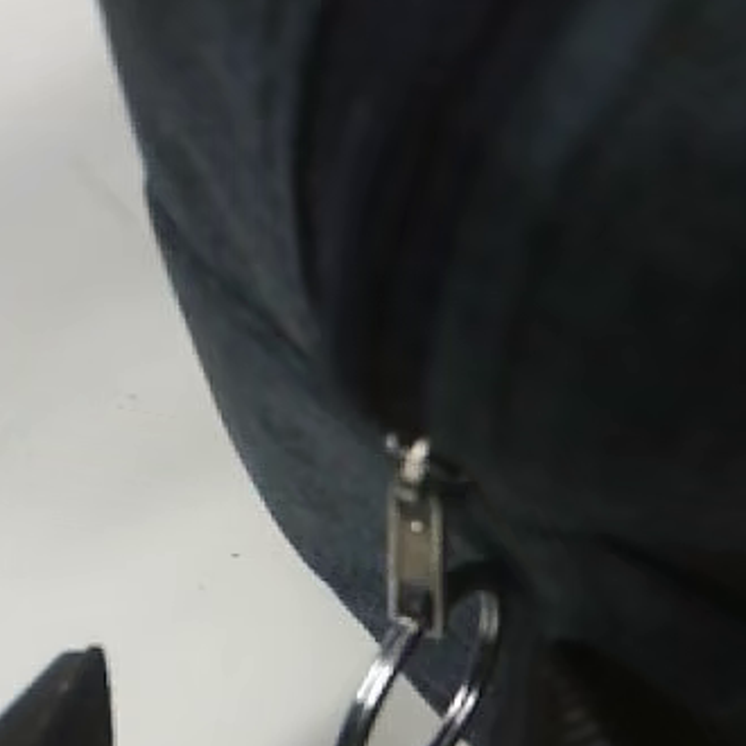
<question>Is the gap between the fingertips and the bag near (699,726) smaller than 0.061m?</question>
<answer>Yep.</answer>
